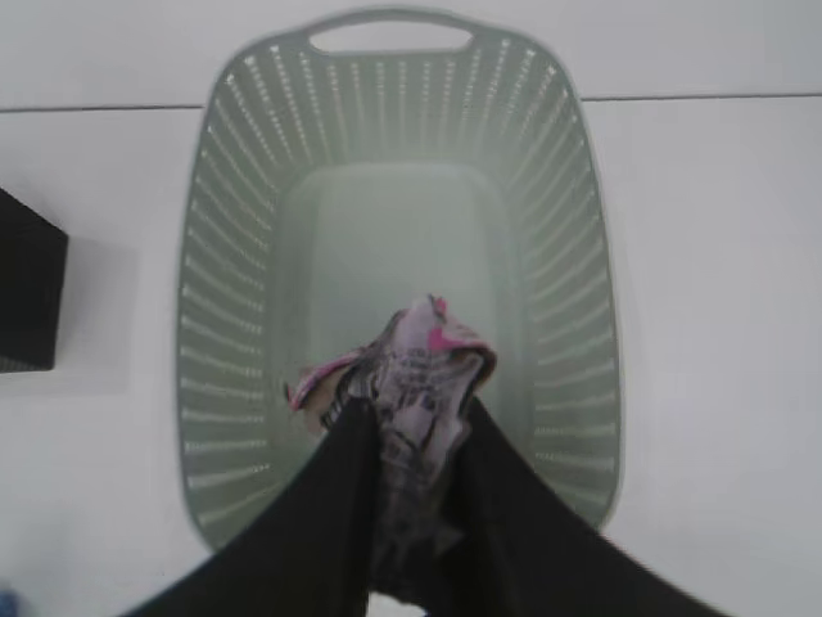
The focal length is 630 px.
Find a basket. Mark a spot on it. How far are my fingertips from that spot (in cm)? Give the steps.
Where the fingertips would meet: pixel (407, 415), depth ≈ 12.1 cm
Basket: pixel (364, 180), depth ≈ 34.2 cm
Forward = object depth - fingertip depth = 34.2 - 12.1 = 22.1 cm
Right of the fingertips ≈ -2.6 cm
Down from the fingertips ≈ -8.1 cm
Distance = √(forward² + right² + down²) = √(22.1² + (-2.6)² + (-8.1)²) = 23.7 cm
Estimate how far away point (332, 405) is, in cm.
12.1
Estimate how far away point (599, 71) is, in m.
0.363
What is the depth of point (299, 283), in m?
0.323
